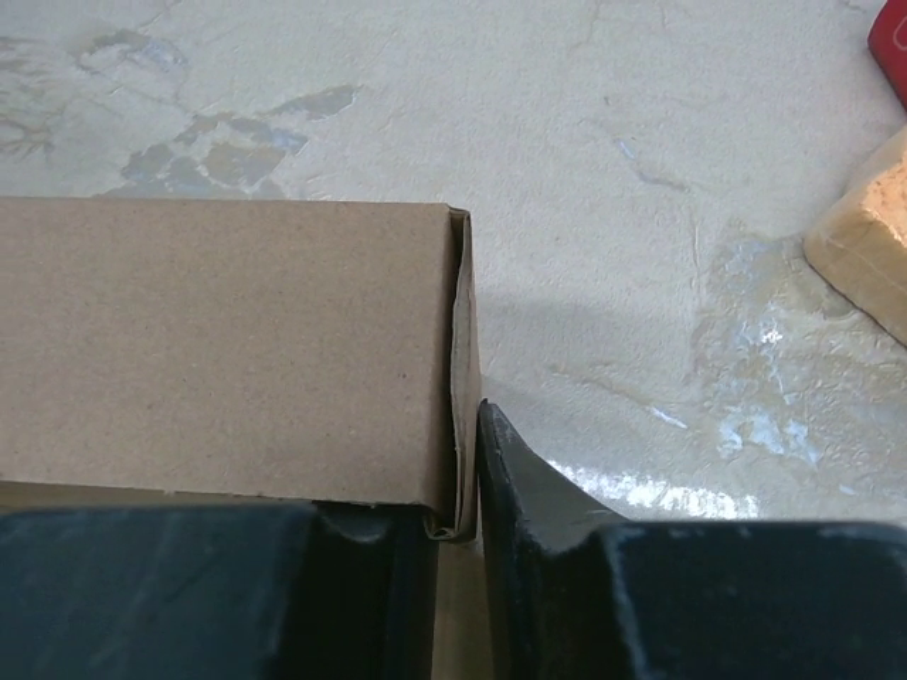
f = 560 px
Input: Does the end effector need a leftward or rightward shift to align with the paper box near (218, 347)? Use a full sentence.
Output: To grasp the paper box near (218, 347), the jaws have to slide left.
